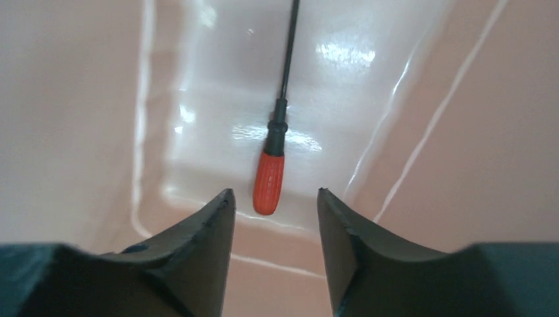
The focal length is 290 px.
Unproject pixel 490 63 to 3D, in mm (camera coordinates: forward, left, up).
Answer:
(150, -112, 52)

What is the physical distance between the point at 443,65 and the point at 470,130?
54 millimetres

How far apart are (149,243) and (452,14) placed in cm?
21.7

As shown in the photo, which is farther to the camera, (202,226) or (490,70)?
(490,70)

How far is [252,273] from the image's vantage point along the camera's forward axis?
0.225m

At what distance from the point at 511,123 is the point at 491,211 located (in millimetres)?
42

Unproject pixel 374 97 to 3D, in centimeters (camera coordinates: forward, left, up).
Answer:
(21.7, -7.2, 4.9)

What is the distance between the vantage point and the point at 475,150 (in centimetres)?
14.7

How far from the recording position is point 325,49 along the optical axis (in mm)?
203

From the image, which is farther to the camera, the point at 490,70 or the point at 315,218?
the point at 315,218

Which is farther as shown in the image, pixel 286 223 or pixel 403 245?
pixel 286 223

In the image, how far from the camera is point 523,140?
0.409 ft

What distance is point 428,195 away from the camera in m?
0.172

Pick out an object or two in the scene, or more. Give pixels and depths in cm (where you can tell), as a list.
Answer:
- screwdriver [269,178]: 23.8 cm
- bin [79,99]

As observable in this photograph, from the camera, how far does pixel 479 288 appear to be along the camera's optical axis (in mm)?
34

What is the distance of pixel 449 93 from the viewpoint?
0.173 m

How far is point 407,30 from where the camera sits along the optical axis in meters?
0.196

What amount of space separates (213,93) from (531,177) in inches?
7.67
